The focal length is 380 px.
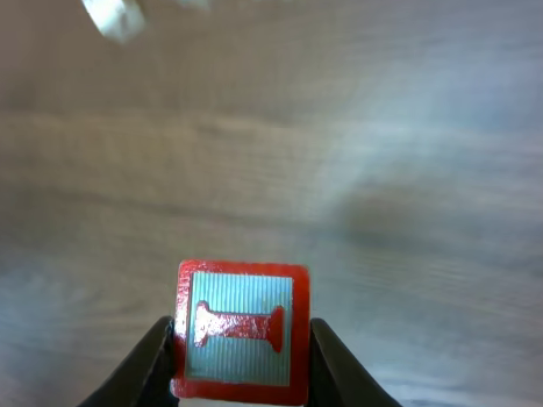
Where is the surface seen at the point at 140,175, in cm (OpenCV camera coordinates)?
(-11.1, -2.4, 31.0)

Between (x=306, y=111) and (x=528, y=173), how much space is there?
13.7cm

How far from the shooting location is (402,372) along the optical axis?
0.259 m

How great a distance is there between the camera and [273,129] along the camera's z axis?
27.2 cm

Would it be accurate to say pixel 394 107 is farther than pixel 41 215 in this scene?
No

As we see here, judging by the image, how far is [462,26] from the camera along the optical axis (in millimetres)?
233

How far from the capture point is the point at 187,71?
0.289 meters

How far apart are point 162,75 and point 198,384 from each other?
0.877 feet

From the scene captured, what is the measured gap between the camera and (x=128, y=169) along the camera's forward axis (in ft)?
1.028

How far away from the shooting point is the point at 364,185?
257 mm

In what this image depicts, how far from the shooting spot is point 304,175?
26.8 cm

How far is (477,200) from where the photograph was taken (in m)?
0.238

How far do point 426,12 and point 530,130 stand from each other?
9.3cm

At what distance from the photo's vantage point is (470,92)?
234 mm

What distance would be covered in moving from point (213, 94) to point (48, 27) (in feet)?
0.609

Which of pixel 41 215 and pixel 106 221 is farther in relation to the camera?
pixel 41 215

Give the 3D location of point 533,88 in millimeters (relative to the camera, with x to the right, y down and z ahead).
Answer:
(148, -65, 225)

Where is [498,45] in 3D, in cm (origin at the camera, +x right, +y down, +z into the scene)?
(13.1, -9.1, 22.8)

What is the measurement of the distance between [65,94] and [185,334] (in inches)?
12.71

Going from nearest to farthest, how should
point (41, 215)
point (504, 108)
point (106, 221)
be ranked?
point (504, 108), point (106, 221), point (41, 215)

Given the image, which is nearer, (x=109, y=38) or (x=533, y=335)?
(x=533, y=335)

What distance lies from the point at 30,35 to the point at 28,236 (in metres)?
0.194

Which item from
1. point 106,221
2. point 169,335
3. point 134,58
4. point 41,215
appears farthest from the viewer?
point 41,215
